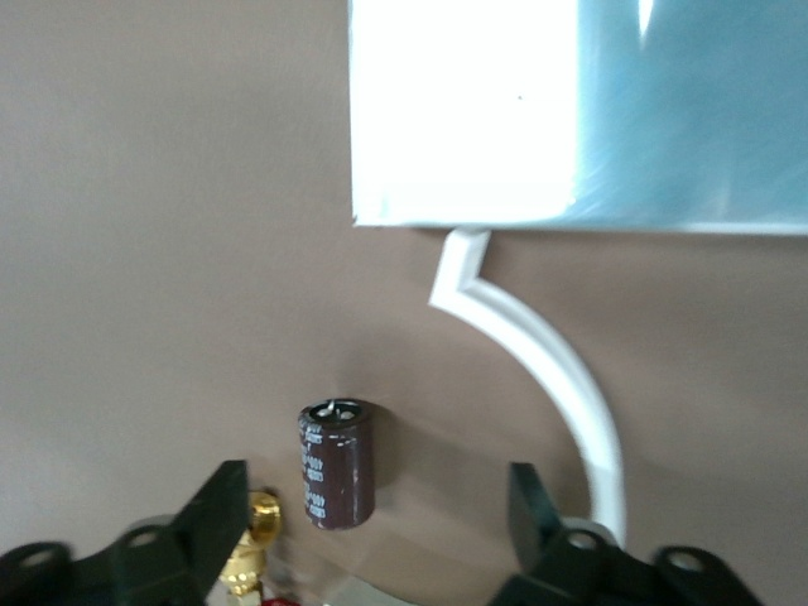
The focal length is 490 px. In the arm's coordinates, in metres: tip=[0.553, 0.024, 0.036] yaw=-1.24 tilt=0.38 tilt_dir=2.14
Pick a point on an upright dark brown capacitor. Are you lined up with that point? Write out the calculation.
Upright dark brown capacitor: at (337, 463)
Going straight down, the gripper lands at: (419, 442)
Gap right in the picture: about -0.021 m
Gap up in the picture: about 0.002 m
Picture right, in the arm's axes = (cos(yaw), sin(yaw)) = (cos(-1.24), sin(-1.24)) = (0.325, -0.946)
Picture up, in the arm's axes = (-sin(yaw), cos(yaw)) = (0.946, 0.325)
Move = gap right * picture right + gap up * picture up = -0.021 * (0.325, -0.946) + 0.002 * (0.946, 0.325) = (-0.005, 0.021) m
Target = tip + move = (0.553, 0.024) + (-0.005, 0.021) = (0.548, 0.045) m
Length of the move = sqrt((-0.005)^2 + 0.021^2) = 0.022 m
Lined up (within 0.02 m)? 0.022 >= 0.02, so no
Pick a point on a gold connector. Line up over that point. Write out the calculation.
Gold connector: at (254, 556)
Going straight down, the gripper lands at: (419, 442)
Gap right in the picture: about -0.077 m
Gap up in the picture: about -0.062 m
Picture right, in the arm's axes = (cos(yaw), sin(yaw)) = (cos(-1.24), sin(-1.24)) = (0.325, -0.946)
Picture up, in the arm's axes = (-sin(yaw), cos(yaw)) = (0.946, 0.325)
Move = gap right * picture right + gap up * picture up = -0.077 * (0.325, -0.946) + (-0.062) * (0.946, 0.325) = (-0.084, 0.053) m
Target = tip + move = (0.553, 0.024) + (-0.084, 0.053) = (0.469, 0.077) m
Length of the move = sqrt((-0.084)^2 + 0.053^2) = 0.099 m
Lined up before the move (within 0.02 m)? 0.099 >= 0.02, so no
